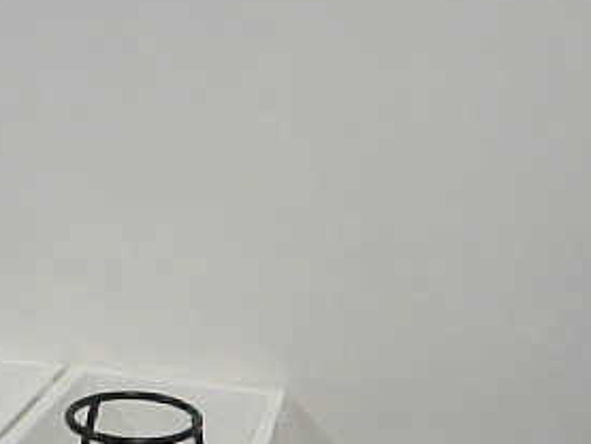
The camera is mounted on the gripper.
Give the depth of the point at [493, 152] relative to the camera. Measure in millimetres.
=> 732 mm.
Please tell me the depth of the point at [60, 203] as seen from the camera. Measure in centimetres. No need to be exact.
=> Roughly 76 cm from the viewpoint.
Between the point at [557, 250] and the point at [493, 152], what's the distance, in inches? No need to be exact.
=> They're about 3 in apart.
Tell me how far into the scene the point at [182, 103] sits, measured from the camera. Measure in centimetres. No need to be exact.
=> 74 cm, roughly.
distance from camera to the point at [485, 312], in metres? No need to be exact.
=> That's 0.75 m.
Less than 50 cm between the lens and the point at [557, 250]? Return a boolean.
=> false
